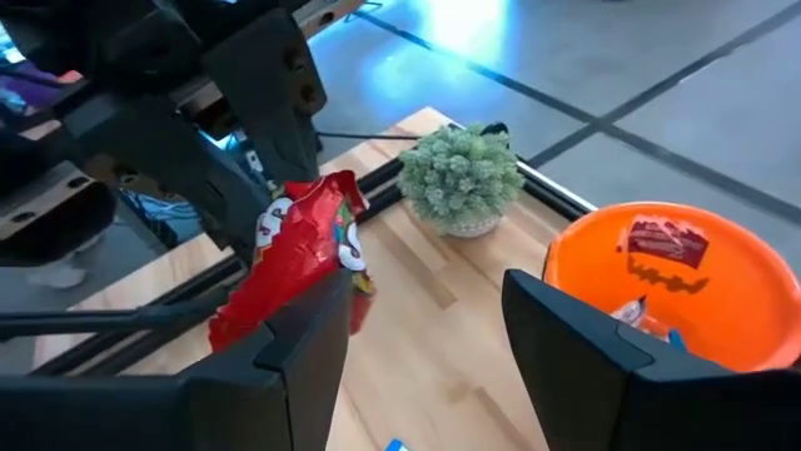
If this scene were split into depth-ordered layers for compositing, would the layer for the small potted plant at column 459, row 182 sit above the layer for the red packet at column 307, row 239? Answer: No.
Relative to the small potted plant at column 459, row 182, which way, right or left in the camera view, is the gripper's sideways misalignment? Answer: Left.
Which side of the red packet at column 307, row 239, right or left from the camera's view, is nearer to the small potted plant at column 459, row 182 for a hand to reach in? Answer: Right.
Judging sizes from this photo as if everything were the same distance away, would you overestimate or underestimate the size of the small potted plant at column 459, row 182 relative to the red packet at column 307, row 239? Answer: Underestimate.
